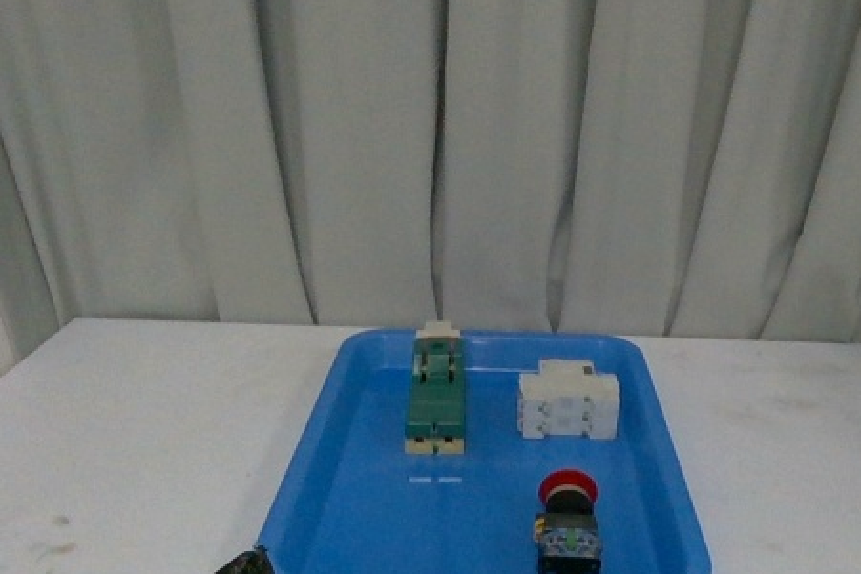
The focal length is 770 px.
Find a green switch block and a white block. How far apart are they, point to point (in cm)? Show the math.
Green switch block: pixel (436, 389), depth ≈ 58.5 cm
White block: pixel (567, 397), depth ≈ 57.2 cm
Gap across the image ≈ 10.0 cm
Depth gap = 58.5 - 57.2 = 1.3 cm
Straight-line distance = sqrt(gap across the image^2 + depth gap^2) = sqrt(10.0^2 + 1.3^2) = 10.1 cm
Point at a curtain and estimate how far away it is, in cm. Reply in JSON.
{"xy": [524, 119], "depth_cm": 62.3}
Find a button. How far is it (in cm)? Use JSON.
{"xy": [566, 523], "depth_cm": 45.5}
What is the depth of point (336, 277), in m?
0.710
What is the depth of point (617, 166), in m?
0.640
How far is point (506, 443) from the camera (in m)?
0.581
